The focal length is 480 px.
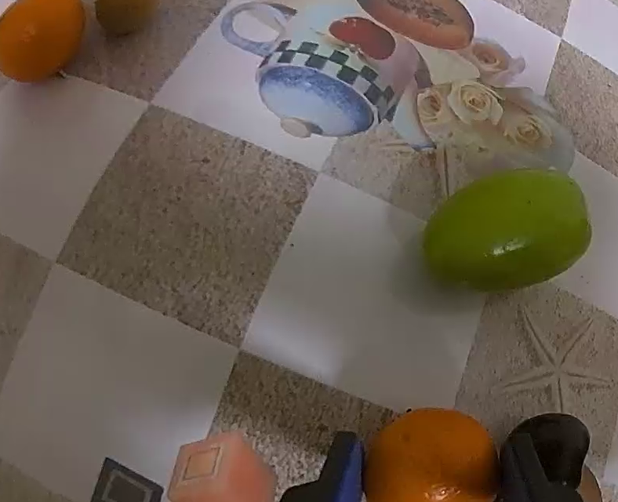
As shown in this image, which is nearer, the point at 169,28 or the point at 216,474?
the point at 216,474

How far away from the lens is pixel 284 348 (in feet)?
0.46

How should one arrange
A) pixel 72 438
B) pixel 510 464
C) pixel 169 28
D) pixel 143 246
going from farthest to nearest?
pixel 169 28 → pixel 143 246 → pixel 72 438 → pixel 510 464

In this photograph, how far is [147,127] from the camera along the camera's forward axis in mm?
157

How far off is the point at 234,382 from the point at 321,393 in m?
0.03

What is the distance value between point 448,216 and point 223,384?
0.08 metres

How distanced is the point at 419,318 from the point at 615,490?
100 millimetres

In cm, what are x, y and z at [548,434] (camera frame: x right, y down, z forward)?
(6.9, 5.3, 12.0)

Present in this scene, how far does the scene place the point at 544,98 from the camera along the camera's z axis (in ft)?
0.59

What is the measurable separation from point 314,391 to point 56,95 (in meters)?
0.14

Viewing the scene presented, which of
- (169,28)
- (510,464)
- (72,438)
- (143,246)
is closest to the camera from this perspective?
(510,464)

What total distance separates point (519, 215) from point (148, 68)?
13.8cm

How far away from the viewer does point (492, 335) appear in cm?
14.7

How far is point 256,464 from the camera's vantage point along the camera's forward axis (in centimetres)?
12.8

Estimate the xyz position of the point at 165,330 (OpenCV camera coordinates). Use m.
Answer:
(-0.043, 0.022, 0.137)

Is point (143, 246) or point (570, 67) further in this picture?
point (570, 67)

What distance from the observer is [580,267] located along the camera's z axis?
6.26 inches

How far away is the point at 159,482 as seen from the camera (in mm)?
123

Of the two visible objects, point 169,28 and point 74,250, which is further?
point 169,28

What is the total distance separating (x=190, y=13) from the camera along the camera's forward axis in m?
0.17

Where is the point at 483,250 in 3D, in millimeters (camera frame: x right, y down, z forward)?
(47, -1, 126)

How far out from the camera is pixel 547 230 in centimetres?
12.5

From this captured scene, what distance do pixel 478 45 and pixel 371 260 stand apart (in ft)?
0.36
